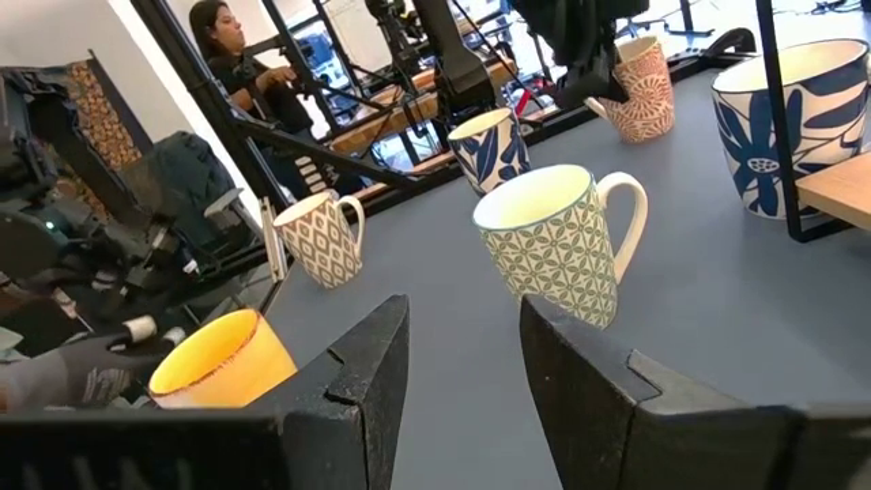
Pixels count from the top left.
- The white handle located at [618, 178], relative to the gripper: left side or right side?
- Right.
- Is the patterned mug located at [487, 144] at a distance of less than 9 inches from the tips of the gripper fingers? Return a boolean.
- False
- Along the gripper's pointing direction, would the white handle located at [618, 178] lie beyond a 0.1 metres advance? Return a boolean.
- True
